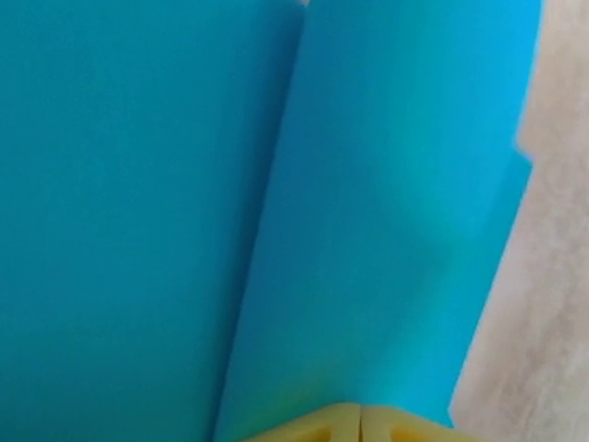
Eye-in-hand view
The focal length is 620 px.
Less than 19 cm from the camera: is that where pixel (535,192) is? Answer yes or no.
Yes

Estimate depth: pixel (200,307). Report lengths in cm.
Close to 7.3 cm.

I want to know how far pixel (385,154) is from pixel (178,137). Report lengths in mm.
Roughly 29 mm.

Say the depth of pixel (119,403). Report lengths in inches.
Estimated at 2.7 in.

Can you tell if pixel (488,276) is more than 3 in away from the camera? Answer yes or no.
Yes

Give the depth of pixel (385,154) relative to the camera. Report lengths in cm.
Estimated at 8.2 cm.

